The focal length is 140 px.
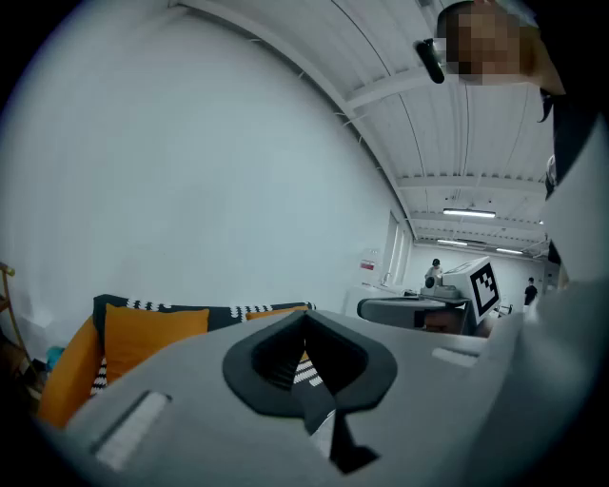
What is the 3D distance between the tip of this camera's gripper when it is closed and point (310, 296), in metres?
1.252

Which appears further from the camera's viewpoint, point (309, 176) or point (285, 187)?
point (309, 176)

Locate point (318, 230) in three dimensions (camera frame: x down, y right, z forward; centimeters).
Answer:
(-9.6, 12.1, 129.1)

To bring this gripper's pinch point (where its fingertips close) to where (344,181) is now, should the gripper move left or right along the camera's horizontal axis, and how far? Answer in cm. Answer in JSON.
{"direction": "right", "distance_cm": 44.7}

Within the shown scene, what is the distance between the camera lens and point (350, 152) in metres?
1.606

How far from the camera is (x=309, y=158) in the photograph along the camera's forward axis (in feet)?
3.870

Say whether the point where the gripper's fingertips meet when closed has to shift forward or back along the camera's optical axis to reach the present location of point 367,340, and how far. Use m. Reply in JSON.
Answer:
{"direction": "back", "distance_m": 0.051}

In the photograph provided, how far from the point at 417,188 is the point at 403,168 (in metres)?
0.700

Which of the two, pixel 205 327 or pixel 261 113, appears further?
pixel 261 113

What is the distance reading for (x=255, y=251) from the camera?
3.011ft

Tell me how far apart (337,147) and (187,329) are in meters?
1.960

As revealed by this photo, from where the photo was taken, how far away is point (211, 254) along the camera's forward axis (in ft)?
2.415

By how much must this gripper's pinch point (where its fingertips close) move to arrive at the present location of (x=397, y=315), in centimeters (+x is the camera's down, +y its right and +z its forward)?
(2.9, 9.4, 2.3)

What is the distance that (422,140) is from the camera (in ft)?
4.783

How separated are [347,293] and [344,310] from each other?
230 millimetres

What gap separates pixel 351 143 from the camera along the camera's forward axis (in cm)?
162.4

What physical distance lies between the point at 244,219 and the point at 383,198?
2.443 meters

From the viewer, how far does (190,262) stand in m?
0.659

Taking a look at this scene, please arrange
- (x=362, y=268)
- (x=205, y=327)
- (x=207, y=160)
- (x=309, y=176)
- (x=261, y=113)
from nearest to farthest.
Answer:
(x=205, y=327), (x=207, y=160), (x=261, y=113), (x=309, y=176), (x=362, y=268)

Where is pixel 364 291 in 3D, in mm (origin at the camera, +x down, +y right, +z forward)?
(586, 695, 1544)

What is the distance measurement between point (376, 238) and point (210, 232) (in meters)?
2.242

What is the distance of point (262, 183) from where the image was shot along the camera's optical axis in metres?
0.916

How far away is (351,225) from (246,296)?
4.402 feet

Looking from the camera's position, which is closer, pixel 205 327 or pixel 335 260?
pixel 205 327

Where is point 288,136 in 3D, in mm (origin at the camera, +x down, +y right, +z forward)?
(-858, -132, 1019)

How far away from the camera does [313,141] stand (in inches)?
47.06

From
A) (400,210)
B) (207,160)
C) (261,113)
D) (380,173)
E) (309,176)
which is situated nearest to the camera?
(207,160)
